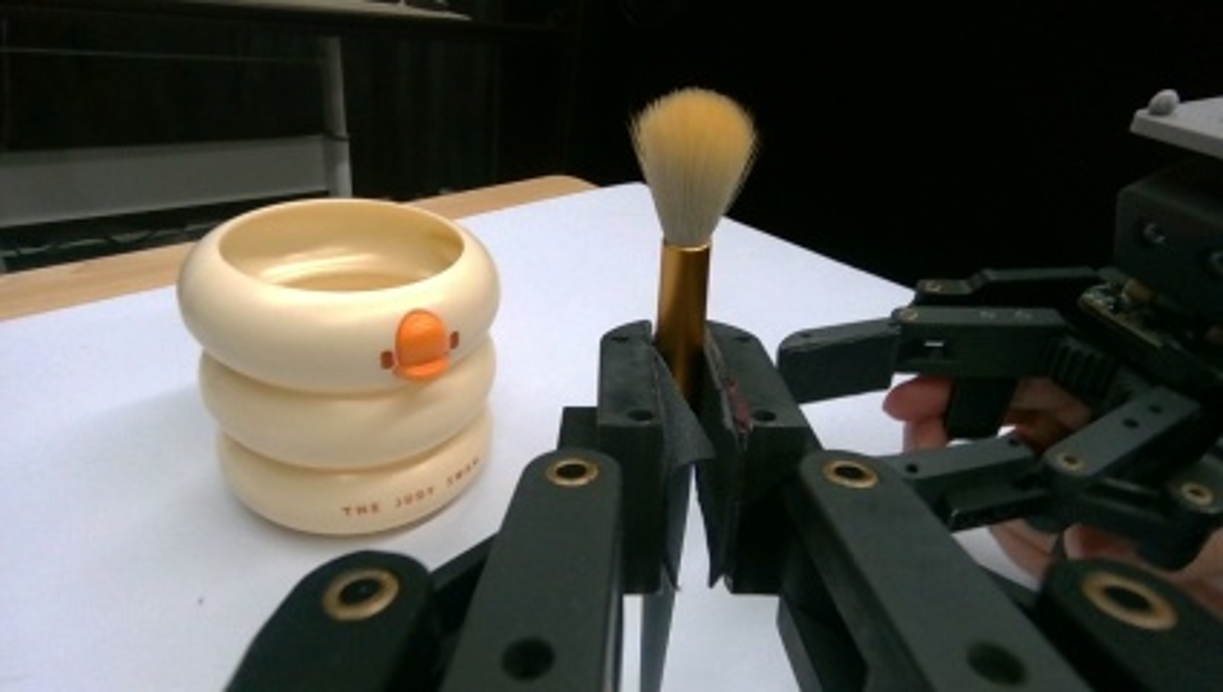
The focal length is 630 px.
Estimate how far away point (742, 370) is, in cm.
9.3
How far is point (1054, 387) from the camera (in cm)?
20.7
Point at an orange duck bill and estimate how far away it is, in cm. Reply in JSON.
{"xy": [422, 344], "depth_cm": 19.0}
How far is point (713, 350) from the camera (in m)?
0.103
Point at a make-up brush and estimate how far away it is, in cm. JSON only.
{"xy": [693, 160], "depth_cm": 8.8}
